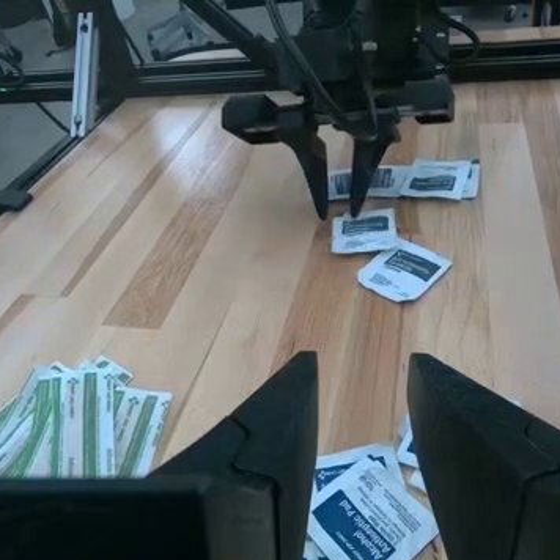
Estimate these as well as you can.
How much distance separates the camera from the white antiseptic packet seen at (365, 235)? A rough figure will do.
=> Looks like 16 inches.
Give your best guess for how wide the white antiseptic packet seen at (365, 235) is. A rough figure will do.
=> Roughly 2 inches.
